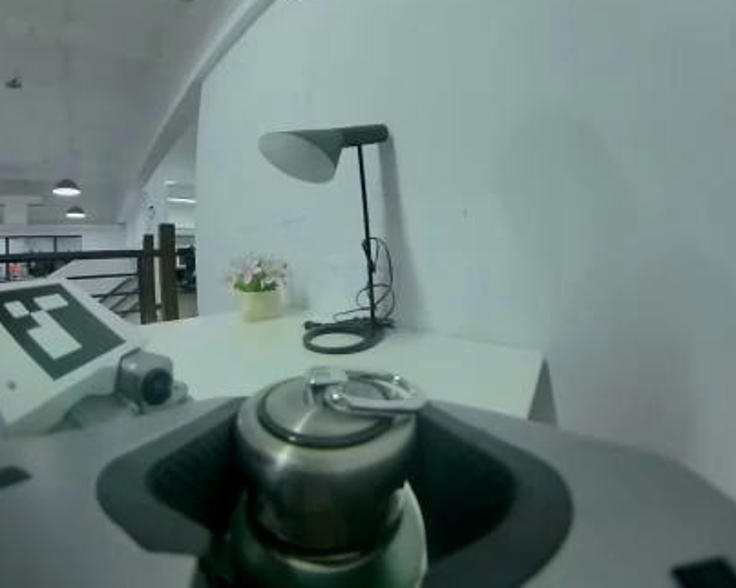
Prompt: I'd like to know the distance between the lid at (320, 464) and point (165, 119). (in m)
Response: 3.023

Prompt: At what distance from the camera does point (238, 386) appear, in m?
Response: 0.354

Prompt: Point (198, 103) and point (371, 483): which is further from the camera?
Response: point (198, 103)

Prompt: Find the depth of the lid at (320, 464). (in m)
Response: 0.079

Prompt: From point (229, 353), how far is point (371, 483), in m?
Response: 0.468

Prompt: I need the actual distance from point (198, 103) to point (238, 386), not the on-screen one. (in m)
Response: 2.359

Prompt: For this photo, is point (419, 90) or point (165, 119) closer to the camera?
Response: point (419, 90)

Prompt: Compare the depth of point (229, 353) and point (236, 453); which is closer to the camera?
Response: point (236, 453)

